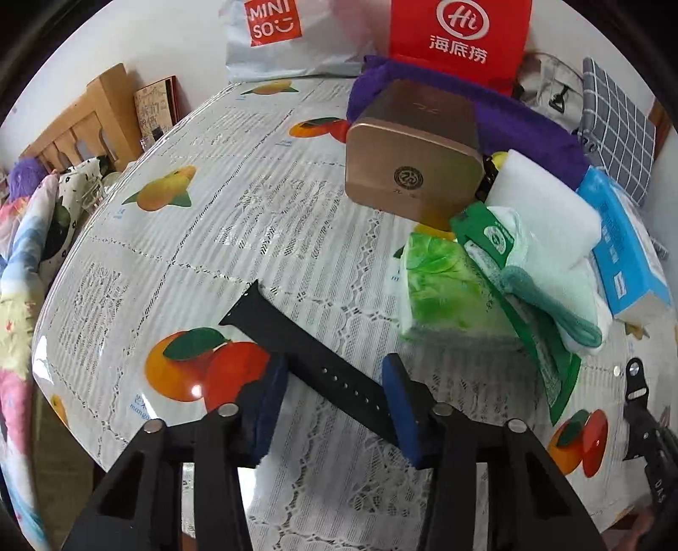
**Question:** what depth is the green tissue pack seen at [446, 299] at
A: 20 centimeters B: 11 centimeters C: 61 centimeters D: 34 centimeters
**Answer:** B: 11 centimeters

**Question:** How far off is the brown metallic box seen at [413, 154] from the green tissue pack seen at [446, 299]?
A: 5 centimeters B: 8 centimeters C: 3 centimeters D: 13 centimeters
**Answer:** B: 8 centimeters

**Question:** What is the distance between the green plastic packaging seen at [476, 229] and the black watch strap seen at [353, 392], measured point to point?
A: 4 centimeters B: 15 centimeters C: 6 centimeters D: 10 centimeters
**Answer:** D: 10 centimeters

